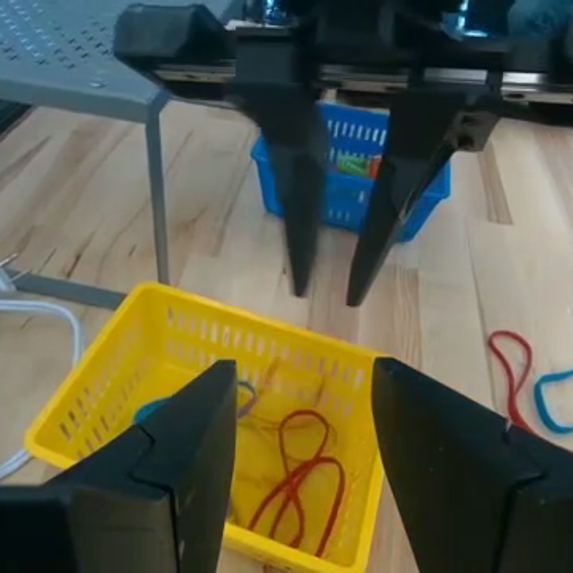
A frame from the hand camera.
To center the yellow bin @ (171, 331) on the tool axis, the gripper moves 6.6cm to the left and 7.1cm down.
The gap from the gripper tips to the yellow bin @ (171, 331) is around 20.6cm.
